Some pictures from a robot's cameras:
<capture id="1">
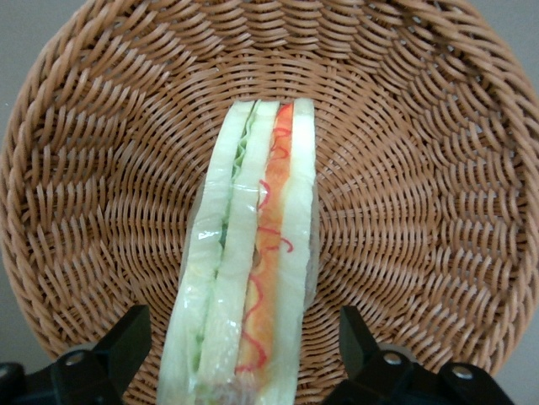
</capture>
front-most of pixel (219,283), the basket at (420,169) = Pixel (219,283)
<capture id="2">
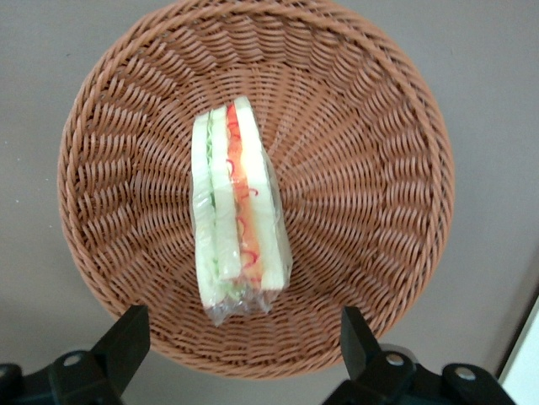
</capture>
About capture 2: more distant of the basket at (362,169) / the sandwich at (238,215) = The basket
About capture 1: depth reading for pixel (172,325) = 0.116 m
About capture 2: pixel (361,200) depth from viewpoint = 0.282 m
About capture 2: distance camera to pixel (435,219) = 0.238 m
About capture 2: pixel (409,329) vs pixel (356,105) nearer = Pixel (356,105)
